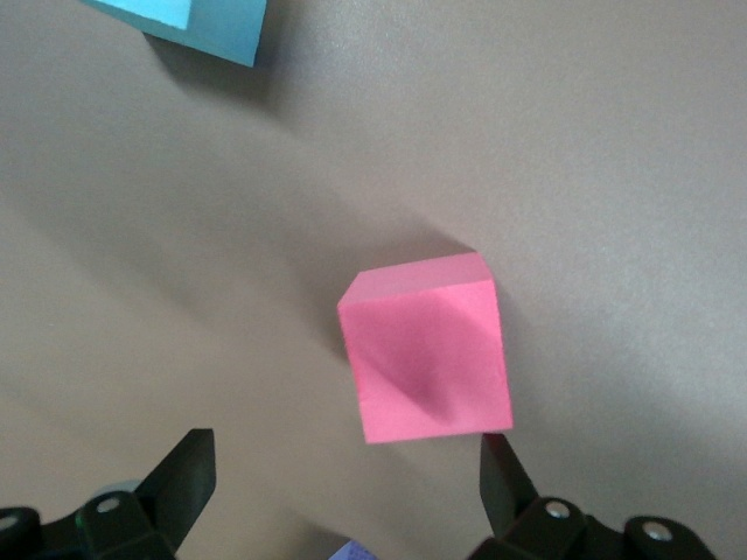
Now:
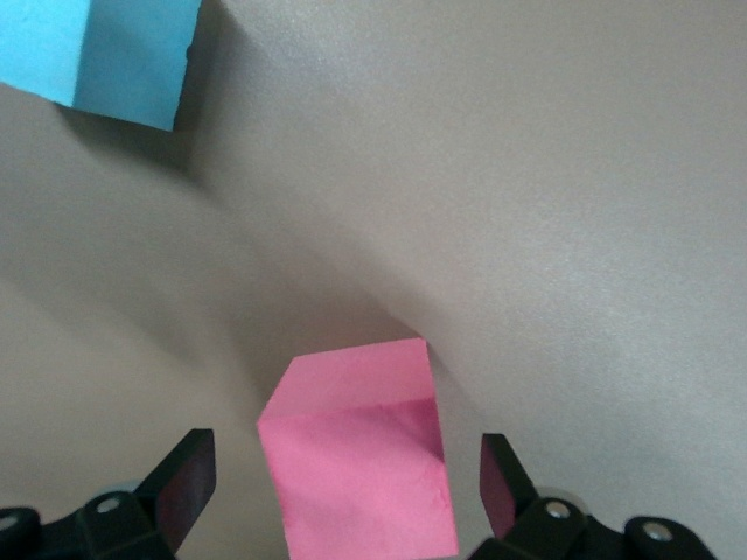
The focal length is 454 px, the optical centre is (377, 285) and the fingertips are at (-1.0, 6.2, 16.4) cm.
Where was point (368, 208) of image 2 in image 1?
[427, 132]
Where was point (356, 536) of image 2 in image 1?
[422, 408]
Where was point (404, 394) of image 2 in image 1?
[465, 282]
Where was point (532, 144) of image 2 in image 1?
[583, 64]
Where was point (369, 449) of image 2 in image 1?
[434, 329]
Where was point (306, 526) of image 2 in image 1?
[377, 399]
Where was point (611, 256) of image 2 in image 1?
[657, 171]
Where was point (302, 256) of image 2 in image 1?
[367, 179]
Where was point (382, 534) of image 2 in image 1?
[445, 407]
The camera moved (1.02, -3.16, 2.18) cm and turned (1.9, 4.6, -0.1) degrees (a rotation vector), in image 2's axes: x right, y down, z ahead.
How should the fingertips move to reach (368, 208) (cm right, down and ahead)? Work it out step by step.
Match in image 1: (427, 132)
Lens distortion: small
Without the rotation = (427, 132) rotated by (-1.9, -4.6, 0.1) degrees = (390, 149)
Shift in y = 149 − 208 = -59 px
Pixels from centre = 149 − 285 = -136 px
Depth = (focal length × move down − pixels from centre × move ahead) ÷ shift = (454 × (-3.16) − (-136) × 2.18) ÷ (-59) = (-1434.64 − (-296.48)) ÷ (-59) = -1138.16 ÷ (-59) = 19.3 cm
Right of the camera = (x − centre x) × depth ÷ focal length = (368 − 377) × 19.3 ÷ 454 = -0.4 cm
Down from the camera = (y − centre y) × depth ÷ focal length = (208 − 285) × 19.3 ÷ 454 = -3.3 cm
From the fingertips = (right, down, depth) − fingertips = (-0.4, -3.3, 19.3) − (-1.0, 6.2, 16.4) = (0.6, -9.5, 2.9) cm
Between the fingers? no
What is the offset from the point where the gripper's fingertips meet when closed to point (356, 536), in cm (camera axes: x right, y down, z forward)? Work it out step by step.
Match in image 1: (422, 408)
Lens distortion: small
Without the rotation = (422, 408) rotated by (-1.9, -4.6, 0.1) degrees = (385, 424)
Shift in y = 424 − 536 = -112 px
Pixels from centre = 424 − 285 = 139 px
Depth = (focal length × move down − pixels from centre × move ahead) ÷ shift = (454 × (-3.16) − 139 × 2.18) ÷ (-112) = (-1434.64 − 303.02) ÷ (-112) = -1737.66 ÷ (-112) = 15.5 cm
Right of the camera = (x − centre x) × depth ÷ focal length = (356 − 377) × 15.5 ÷ 454 = -0.7 cm
Down from the camera = (y − centre y) × depth ÷ focal length = (536 − 285) × 15.5 ÷ 454 = 8.6 cm
From the fingertips = (right, down, depth) − fingertips = (-0.7, 8.6, 15.5) − (-1.0, 6.2, 16.4) = (0.3, 2.4, -0.9) cm
Between the fingers? no
